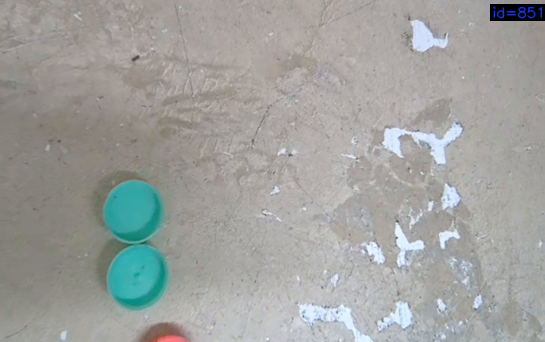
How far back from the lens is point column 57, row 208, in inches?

7.0 inches.

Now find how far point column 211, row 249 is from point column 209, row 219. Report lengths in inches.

0.5 inches.

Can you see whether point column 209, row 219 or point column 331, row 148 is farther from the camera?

Point column 331, row 148.

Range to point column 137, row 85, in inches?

7.9 inches.

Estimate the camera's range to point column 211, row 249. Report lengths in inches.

7.9 inches.

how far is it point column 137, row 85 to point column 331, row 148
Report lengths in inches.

4.3 inches.

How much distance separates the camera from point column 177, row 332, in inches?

7.5 inches.

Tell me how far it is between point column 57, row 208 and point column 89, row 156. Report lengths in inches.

1.0 inches.

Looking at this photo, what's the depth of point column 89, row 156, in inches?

7.4 inches.

